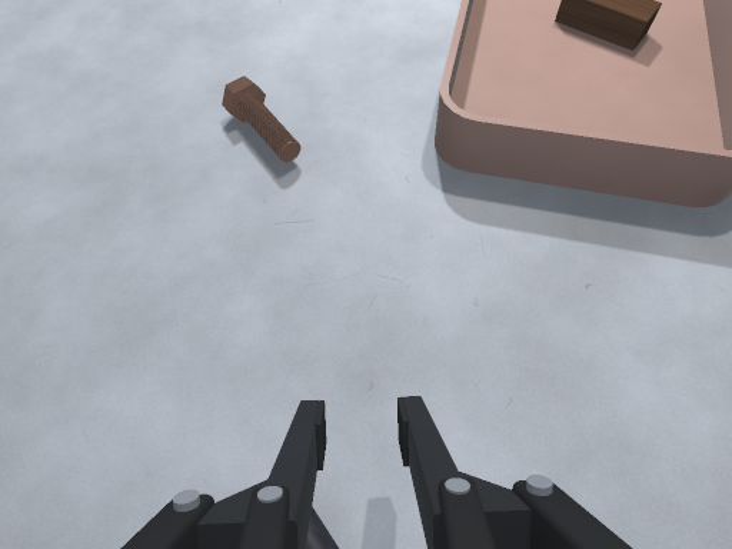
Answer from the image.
**Is the bolt at (252, 109) within a radius of 0.3 meters around the gripper fingertips? (Y/N)**
Y

**Do I correct left or right to get aligned with the block at (611, 19)?**
Right

**How far is the block at (611, 19) from me, looking through this camera?**
0.253 meters

**Which side of the fingers is the tray at (592, 95) on, and how far over?**
0.120 meters to the right

**How distant is pixel (651, 122) from the gripper fingertips?**
0.206 meters

**sideways and vertical correction to aim the gripper at pixel (472, 266)?**
0.048 meters to the right / 0.038 meters up

